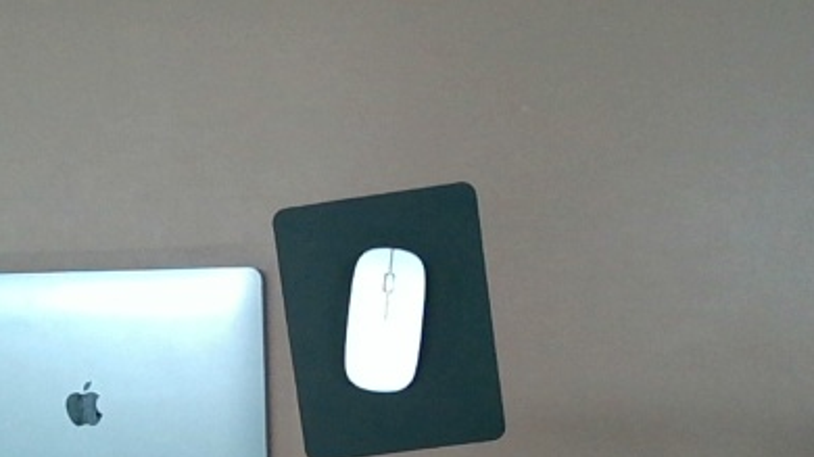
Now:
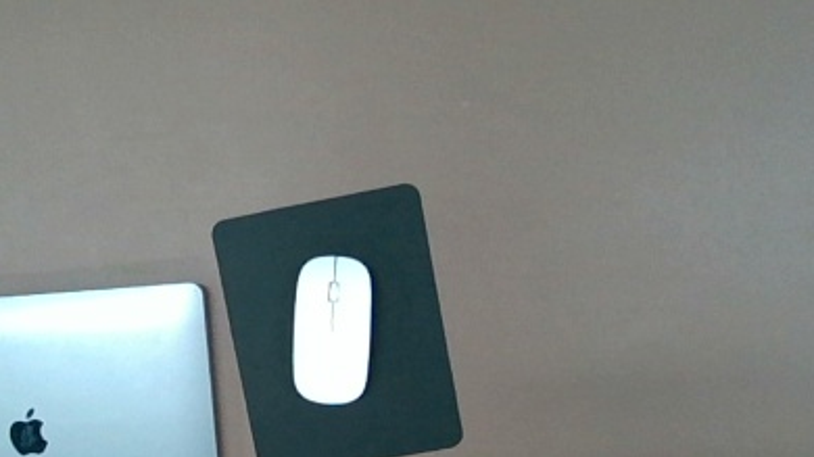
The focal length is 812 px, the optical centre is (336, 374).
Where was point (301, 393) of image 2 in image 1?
[351, 379]
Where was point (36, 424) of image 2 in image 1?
[92, 397]
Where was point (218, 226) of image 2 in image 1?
[278, 214]
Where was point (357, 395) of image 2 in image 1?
[406, 384]
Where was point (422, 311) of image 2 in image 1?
[473, 306]
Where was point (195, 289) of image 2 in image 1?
[254, 273]
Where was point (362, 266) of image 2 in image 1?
[416, 259]
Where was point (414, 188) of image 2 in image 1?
[470, 187]
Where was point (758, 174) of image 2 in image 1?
[806, 189]
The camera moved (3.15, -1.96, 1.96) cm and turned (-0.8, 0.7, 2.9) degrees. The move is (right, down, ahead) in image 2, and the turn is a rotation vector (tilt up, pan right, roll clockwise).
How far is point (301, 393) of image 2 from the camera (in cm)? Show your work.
In image 1: (351, 379)
Lens distortion: small
With the camera's turn undone = (351, 379) rotated by (0.8, -0.7, -2.9) degrees = (341, 367)
Shift in x = 341 - 301 = 40 px
Pixels from centre = 341 - 336 = 5 px
Depth = (focal length × move right - pixels from centre × move ahead) / shift = (812 × 3.15 - 5 × 1.96) / 40 = (2557.8 - 9.8) / 40 = 2548 / 40 = 63.7 cm
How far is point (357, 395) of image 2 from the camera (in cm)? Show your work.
In image 1: (406, 384)
Lens distortion: small
With the camera's turn undone = (406, 384) rotated by (0.8, -0.7, -2.9) degrees = (396, 369)
Shift in x = 396 - 357 = 39 px
Pixels from centre = 396 - 336 = 60 px
Depth = (focal length × move right - pixels from centre × move ahead) / shift = (812 × 3.15 - 60 × 1.96) / 39 = (2557.8 - 117.6) / 39 = 2440.2 / 39 = 62.6 cm
